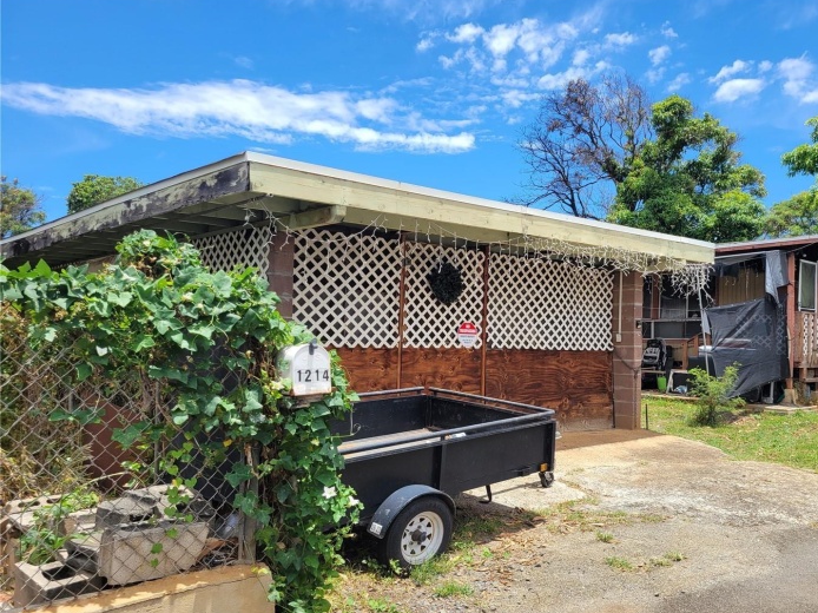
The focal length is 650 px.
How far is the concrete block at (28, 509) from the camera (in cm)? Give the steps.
Edge pixels: (3, 507), (60, 498)
Physical span: about 25.0 cm
Span in pixels = sqrt((60 - 3)^2 + (507 - 498)^2) = 58 px
Depth = focal length * physical span / span in pixels = 650 * 25.0 / 58 = 280.2 cm
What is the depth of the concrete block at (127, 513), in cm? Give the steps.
Edge pixels: (95, 519), (153, 506)
Physical span: about 26.6 cm
Span in pixels = sqrt((153 - 95)^2 + (519 - 506)^2) = 59 px
Depth = focal length * physical span / span in pixels = 650 * 26.6 / 59 = 293.1 cm
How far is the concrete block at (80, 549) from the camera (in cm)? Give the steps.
Edge pixels: (92, 530), (92, 573)
Physical span: about 18.7 cm
Span in pixels = 573 - 530 = 43 px
Depth = focal length * physical span / span in pixels = 650 * 18.7 / 43 = 282.7 cm
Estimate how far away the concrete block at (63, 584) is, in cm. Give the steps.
Edge pixels: (13, 585), (103, 583)
Physical span: about 37.8 cm
Span in pixels = sqrt((103 - 13)^2 + (585 - 583)^2) = 90 px
Depth = focal length * physical span / span in pixels = 650 * 37.8 / 90 = 273.0 cm
